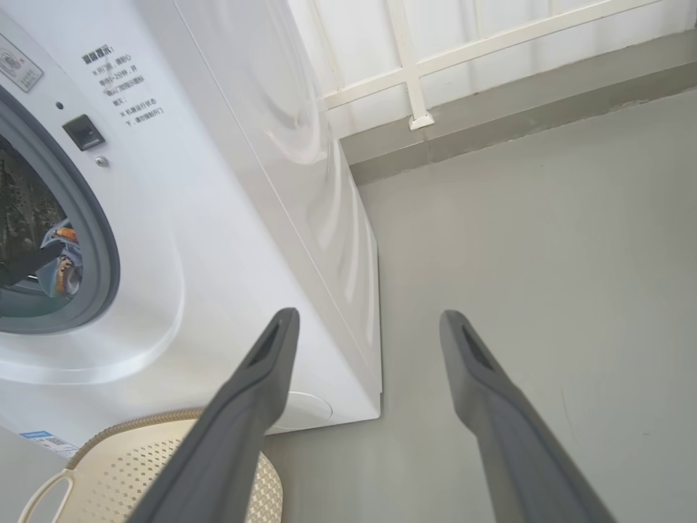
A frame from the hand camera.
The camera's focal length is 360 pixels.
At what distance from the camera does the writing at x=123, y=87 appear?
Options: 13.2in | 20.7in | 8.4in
8.4in
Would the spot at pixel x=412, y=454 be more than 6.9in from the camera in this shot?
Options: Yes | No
Yes
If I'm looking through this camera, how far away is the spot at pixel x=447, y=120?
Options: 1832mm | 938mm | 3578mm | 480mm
938mm
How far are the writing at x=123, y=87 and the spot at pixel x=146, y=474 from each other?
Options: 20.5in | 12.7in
20.5in
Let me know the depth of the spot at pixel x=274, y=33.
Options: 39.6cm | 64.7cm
39.6cm
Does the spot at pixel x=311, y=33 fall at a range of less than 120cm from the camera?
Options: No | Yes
Yes
